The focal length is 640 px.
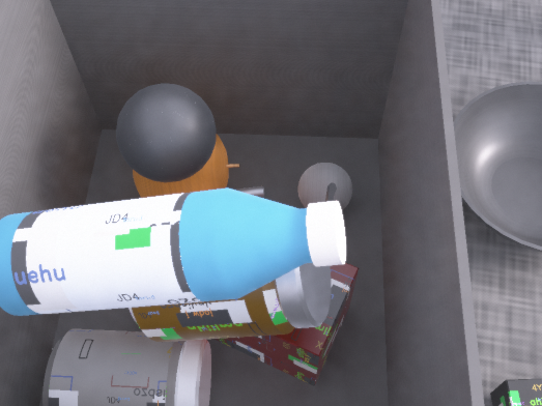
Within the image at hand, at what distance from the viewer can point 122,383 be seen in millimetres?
402

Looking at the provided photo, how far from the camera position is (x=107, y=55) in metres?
0.502

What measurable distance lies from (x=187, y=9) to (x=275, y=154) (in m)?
0.161

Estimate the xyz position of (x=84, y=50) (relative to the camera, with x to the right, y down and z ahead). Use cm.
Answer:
(-14.4, -11.8, 49.8)

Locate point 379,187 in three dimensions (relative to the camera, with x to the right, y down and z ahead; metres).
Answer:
(0.093, -0.013, 0.552)

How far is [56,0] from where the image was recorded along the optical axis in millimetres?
456

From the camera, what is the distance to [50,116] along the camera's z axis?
46.5 centimetres

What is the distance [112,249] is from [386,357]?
256 mm

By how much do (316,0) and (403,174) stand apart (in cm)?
13.4

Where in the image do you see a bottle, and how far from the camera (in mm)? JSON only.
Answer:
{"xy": [155, 251], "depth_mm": 295}

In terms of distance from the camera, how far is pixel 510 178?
554 millimetres

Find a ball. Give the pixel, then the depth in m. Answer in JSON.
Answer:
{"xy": [166, 133], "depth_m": 0.404}

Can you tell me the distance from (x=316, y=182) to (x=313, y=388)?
0.512ft

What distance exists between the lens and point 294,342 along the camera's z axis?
0.409 m

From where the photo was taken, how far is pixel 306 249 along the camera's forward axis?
0.294 m

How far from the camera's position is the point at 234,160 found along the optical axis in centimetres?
56.9
